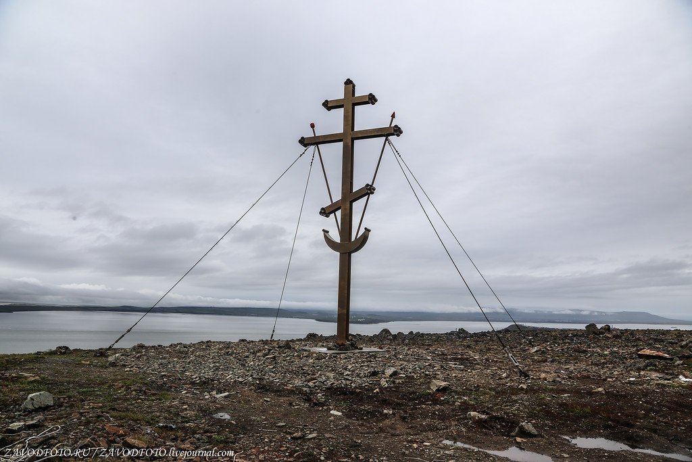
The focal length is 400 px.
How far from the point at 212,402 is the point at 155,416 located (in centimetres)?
159

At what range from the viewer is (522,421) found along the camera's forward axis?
24.0 feet

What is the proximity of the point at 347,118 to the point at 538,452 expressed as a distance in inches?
473

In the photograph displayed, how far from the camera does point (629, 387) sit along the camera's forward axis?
8.77 m

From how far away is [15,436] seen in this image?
5.57 metres

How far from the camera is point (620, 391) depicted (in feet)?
27.9

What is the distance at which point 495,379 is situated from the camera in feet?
32.3

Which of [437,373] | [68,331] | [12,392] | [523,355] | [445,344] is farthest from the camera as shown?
[68,331]

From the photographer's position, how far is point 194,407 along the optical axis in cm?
780

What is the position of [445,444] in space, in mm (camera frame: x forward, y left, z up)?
(6473, -1603, -3435)

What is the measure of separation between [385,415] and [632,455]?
402 cm

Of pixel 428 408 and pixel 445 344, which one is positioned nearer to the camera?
pixel 428 408

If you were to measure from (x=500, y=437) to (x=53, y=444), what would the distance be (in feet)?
21.9

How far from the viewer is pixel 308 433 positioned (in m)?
6.84

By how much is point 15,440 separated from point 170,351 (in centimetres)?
826

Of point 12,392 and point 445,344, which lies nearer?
point 12,392

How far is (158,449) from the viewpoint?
567 centimetres

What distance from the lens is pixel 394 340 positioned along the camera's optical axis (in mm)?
16359

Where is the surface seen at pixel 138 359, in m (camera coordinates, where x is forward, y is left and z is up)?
(11.83, 6.09, -3.77)

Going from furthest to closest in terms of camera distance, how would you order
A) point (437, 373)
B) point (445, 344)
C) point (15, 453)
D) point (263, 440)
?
1. point (445, 344)
2. point (437, 373)
3. point (263, 440)
4. point (15, 453)

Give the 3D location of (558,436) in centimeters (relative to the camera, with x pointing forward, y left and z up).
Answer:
(670, -354, -342)

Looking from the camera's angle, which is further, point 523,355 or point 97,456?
point 523,355

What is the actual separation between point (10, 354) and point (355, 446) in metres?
11.6
